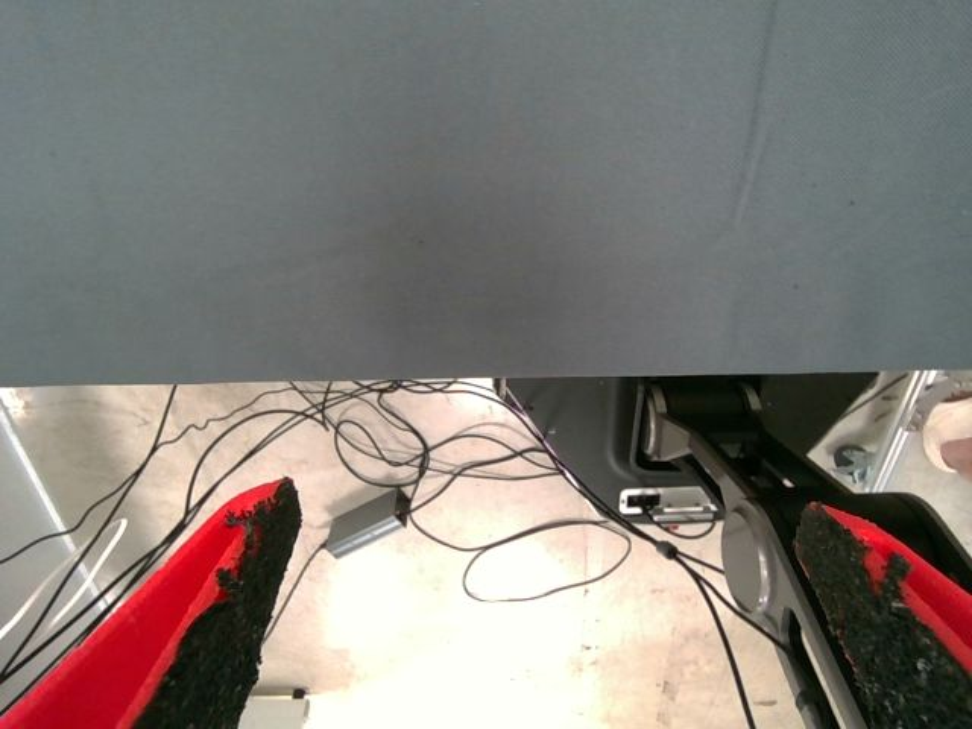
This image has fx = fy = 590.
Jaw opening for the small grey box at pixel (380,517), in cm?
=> 9
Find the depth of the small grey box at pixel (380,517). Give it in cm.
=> 136
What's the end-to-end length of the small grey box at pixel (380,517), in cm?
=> 21
